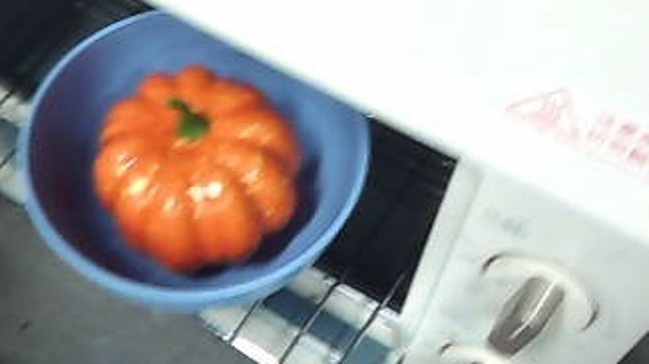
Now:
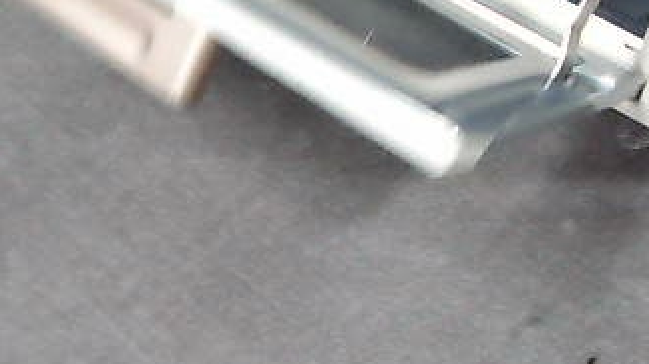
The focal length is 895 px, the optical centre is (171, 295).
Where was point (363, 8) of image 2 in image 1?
hidden
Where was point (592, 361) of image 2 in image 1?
out of view
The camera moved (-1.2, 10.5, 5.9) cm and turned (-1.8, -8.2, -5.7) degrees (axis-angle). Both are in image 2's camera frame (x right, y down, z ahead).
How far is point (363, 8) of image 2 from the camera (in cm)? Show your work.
Same point in image 1: hidden, so can't triangulate
Depth ≈ 40.7 cm
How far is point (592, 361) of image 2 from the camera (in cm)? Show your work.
Same point in image 1: out of view, so can't triangulate
Depth ≈ 32.4 cm
